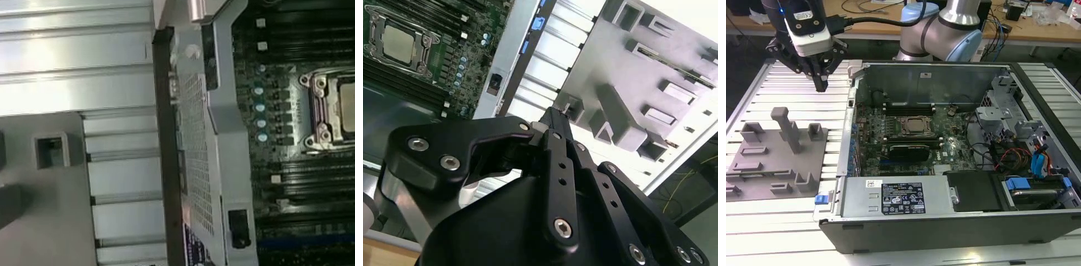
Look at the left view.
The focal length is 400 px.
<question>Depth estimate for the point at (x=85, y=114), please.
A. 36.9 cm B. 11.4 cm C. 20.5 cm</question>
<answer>A</answer>
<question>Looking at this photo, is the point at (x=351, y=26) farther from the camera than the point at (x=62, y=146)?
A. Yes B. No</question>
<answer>A</answer>
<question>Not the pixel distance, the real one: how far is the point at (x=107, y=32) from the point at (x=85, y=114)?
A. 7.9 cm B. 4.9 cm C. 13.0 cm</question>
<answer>A</answer>
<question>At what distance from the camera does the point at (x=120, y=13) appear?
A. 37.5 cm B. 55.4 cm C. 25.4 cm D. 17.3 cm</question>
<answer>A</answer>
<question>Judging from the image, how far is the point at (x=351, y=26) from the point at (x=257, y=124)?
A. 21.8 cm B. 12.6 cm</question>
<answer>B</answer>
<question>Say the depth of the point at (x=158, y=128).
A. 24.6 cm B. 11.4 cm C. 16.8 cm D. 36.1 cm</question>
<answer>D</answer>
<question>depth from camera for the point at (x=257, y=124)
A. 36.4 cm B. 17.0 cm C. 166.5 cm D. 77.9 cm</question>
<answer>A</answer>
